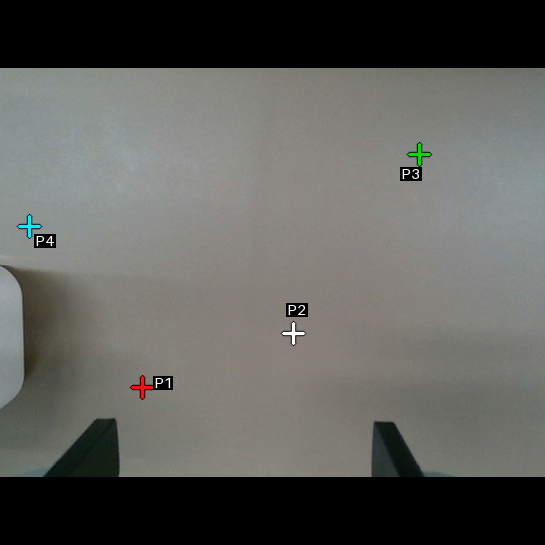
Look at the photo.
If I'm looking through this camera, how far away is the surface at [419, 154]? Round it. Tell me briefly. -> The camera depth at the surface at [419, 154] is 56 cm.
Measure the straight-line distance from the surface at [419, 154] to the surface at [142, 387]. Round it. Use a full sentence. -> The distance of the surface at [419, 154] from the surface at [142, 387] is about 49 cm.
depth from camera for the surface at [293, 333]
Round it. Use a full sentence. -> The range from the camera to the surface at [293, 333] is 59 cm.
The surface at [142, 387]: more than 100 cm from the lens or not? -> No.
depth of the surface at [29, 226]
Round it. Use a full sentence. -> The distance from the camera to the surface at [29, 226] is 58 cm.
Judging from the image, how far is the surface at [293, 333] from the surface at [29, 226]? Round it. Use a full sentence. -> Between the surface at [293, 333] and the surface at [29, 226], the distance is 38 cm.
